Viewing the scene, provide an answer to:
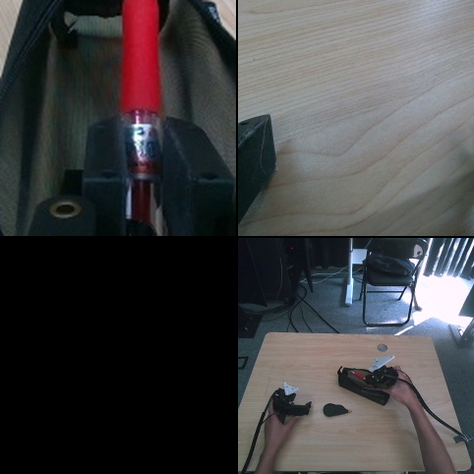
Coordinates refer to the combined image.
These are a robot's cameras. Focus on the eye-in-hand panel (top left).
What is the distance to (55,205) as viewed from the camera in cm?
7.6

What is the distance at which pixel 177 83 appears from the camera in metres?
0.203

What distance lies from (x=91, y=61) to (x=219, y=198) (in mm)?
141

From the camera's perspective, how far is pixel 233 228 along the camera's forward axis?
2.85 inches

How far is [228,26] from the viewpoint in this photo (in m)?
0.233

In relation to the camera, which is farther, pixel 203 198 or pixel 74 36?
pixel 74 36

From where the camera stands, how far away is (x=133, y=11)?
14.8 centimetres

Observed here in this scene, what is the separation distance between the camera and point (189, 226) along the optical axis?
0.080 metres

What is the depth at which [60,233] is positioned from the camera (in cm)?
6.7

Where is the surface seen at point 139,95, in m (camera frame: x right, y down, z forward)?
(0.007, -0.007, 0.125)

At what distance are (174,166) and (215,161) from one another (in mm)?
11

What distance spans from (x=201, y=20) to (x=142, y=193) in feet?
0.252

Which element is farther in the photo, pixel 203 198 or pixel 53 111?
pixel 53 111

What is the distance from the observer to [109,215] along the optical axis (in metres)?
0.080

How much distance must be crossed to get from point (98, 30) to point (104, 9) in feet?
0.074

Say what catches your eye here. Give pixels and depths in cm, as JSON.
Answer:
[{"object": "open black pencil case", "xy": [84, 89], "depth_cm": 19.8}, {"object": "red pen", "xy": [139, 56], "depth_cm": 13.6}]

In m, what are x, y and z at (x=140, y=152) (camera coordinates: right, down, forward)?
(0.006, 0.010, 0.109)
